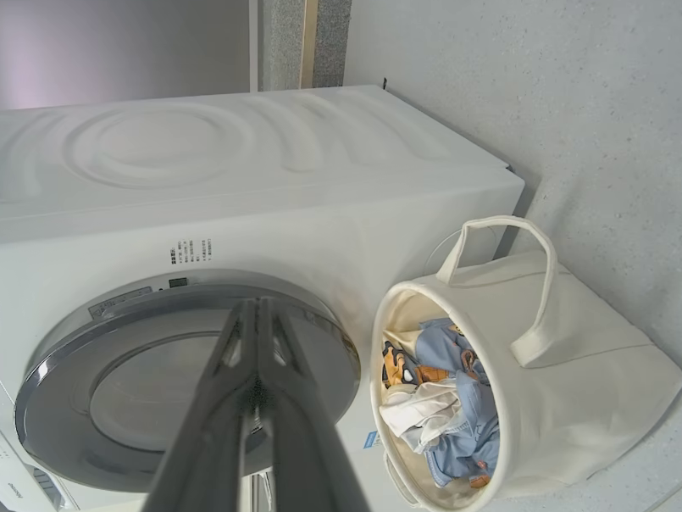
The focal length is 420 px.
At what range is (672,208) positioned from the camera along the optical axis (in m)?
0.465

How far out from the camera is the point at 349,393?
658 millimetres

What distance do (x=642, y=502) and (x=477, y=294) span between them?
12.11 inches

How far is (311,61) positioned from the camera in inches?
39.76

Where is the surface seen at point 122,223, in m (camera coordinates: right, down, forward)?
(-0.229, -0.034, 0.404)

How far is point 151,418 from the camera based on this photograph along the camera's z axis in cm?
62.8

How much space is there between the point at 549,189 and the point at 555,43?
17.7 centimetres

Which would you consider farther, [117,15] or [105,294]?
[117,15]

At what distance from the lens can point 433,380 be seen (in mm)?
525

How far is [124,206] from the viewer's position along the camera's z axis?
413mm

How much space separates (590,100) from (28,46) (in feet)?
4.108

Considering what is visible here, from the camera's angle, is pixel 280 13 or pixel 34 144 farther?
pixel 280 13

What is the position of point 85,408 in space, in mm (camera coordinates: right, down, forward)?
(-349, 212, 520)

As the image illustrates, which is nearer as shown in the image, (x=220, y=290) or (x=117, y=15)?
(x=220, y=290)

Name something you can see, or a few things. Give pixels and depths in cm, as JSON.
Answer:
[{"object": "clothes", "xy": [447, 405], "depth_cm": 47.3}, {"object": "white washing machine", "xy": [194, 192], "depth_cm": 45.5}, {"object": "cream canvas basket", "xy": [574, 380], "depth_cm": 42.7}]

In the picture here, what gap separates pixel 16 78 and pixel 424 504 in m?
1.339

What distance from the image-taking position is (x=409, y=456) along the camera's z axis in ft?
2.004

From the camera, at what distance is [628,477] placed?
0.541 meters
